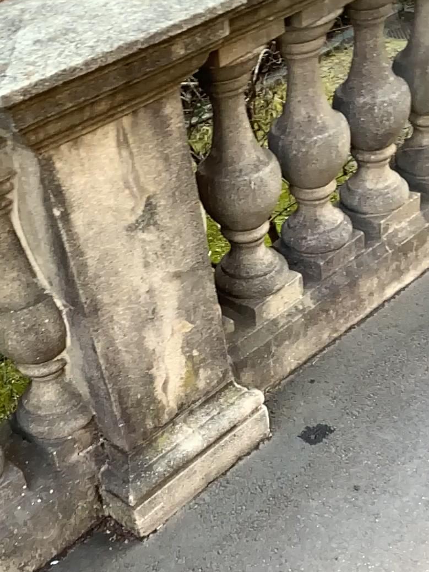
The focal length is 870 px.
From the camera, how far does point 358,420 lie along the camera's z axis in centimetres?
212

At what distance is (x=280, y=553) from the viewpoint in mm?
1803

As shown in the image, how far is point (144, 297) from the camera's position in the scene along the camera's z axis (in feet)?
5.70

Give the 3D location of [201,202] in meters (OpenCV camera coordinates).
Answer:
(-0.03, -0.19, 2.02)

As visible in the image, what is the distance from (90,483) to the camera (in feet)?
6.09

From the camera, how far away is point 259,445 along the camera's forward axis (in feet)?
6.77

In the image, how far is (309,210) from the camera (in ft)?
7.28

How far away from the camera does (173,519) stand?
191 cm

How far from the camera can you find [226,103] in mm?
1901

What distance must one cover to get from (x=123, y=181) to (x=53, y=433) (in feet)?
1.91

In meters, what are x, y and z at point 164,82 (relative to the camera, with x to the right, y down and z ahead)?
(-0.09, -0.36, 1.57)

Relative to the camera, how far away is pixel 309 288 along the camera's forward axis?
89.7 inches

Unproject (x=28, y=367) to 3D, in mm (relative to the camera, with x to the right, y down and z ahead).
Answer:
(-368, 161, 1707)
